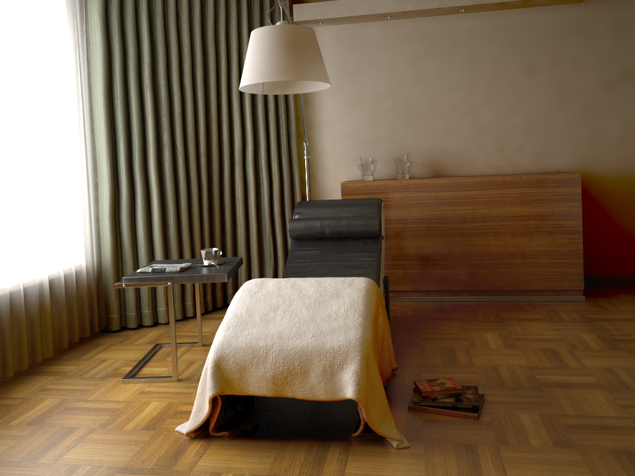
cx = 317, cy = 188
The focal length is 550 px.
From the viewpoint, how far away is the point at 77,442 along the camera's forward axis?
2.10 m

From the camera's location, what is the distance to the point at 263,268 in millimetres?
4217

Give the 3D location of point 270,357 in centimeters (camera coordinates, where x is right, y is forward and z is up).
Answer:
(-18, 203, -63)

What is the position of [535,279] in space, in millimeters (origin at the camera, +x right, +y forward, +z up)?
(1536, 3860, -638)

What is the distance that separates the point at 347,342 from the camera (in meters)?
2.01

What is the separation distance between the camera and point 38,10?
10.1 ft

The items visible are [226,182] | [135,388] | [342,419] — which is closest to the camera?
[342,419]

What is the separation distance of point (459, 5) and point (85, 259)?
10.4ft

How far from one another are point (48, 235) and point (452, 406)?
2338mm

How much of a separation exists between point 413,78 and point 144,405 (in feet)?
10.1

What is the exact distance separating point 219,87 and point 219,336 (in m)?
2.33

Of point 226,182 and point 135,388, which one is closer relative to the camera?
point 135,388

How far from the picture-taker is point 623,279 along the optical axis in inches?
164

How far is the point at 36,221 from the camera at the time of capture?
2977 mm

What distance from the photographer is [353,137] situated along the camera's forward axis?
176 inches

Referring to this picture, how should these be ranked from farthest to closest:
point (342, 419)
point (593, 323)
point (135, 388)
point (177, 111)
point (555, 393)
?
point (177, 111)
point (593, 323)
point (135, 388)
point (555, 393)
point (342, 419)

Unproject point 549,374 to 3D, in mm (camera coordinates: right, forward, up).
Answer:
(1081, 2556, -868)

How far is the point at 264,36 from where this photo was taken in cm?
253

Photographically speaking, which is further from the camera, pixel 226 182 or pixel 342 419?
pixel 226 182

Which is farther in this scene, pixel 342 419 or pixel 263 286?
pixel 263 286

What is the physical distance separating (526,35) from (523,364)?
8.56 feet

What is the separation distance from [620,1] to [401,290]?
2703 mm

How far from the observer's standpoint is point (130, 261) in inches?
142
